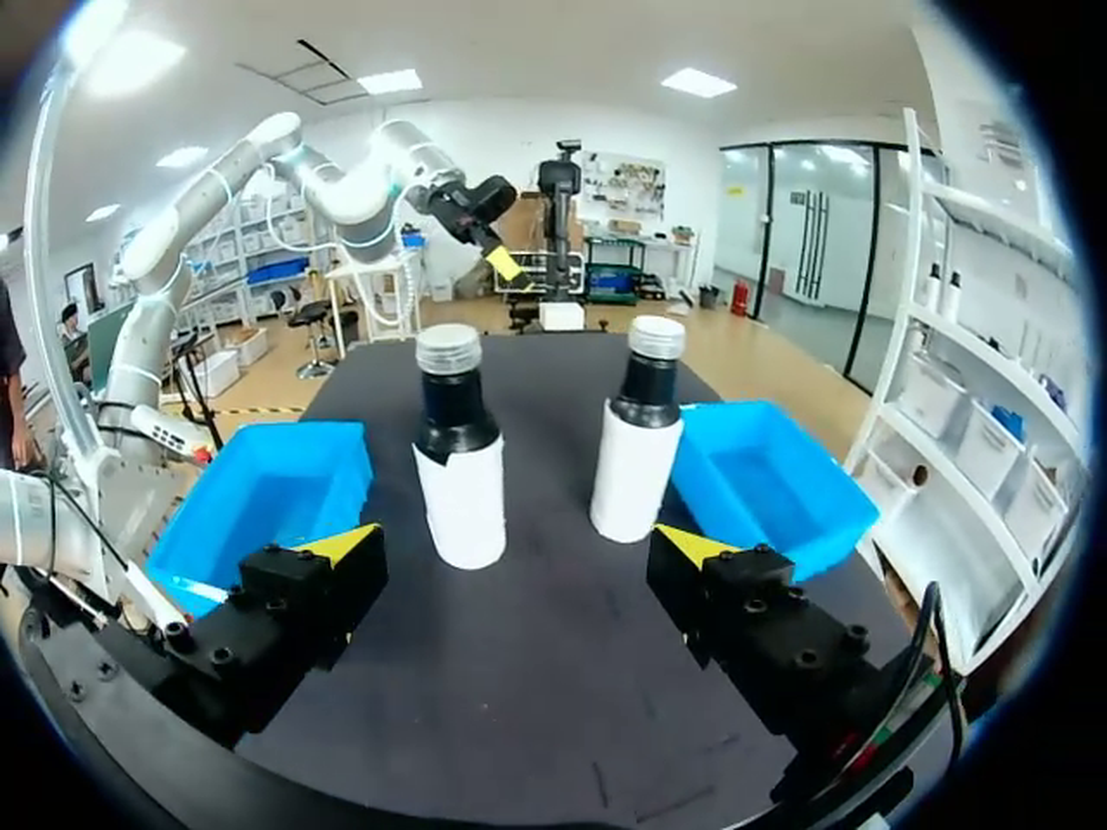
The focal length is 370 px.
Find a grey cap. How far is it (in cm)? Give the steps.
Location: (447, 350)
Endpoints: (417, 349), (479, 349)
Size in pixels = 479 - 417 = 62 px
True size: about 3.6 cm
Distance from the camera = focal length * true size / size in pixels = 370 * 3.6 / 62 = 21.5 cm
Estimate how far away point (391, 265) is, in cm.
201.8
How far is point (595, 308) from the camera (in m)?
3.646
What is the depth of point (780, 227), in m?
3.061
